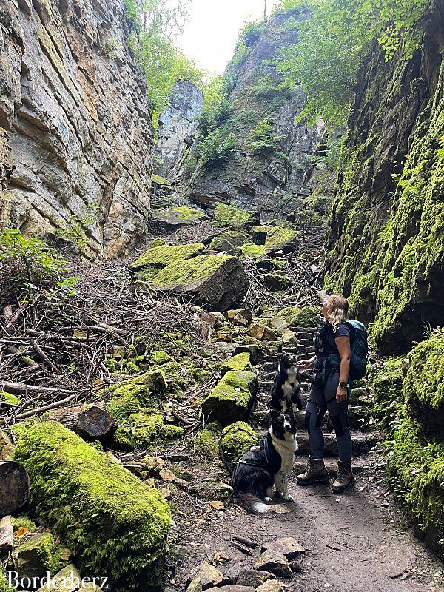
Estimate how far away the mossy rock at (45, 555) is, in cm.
206.8
